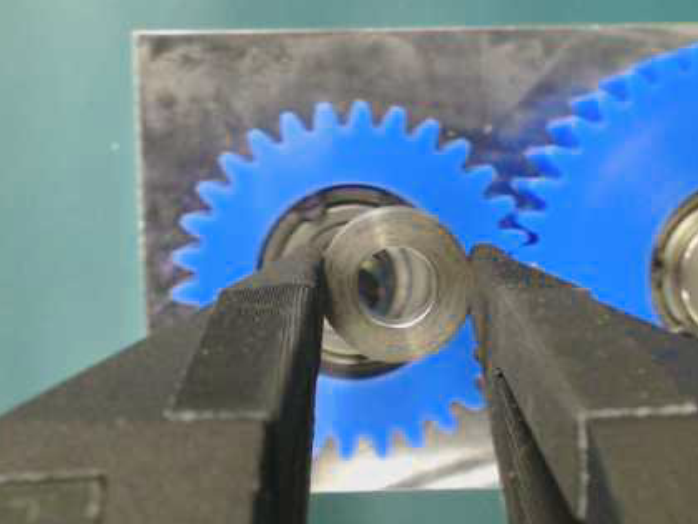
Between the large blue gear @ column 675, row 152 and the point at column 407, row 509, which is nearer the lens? large blue gear @ column 675, row 152
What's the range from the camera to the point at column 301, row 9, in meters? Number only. 0.251
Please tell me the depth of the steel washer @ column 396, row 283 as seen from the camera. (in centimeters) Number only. 19.4
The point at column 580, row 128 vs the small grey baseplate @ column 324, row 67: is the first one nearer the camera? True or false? True.
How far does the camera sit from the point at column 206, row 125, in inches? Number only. 9.0
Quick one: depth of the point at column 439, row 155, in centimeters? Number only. 18.9
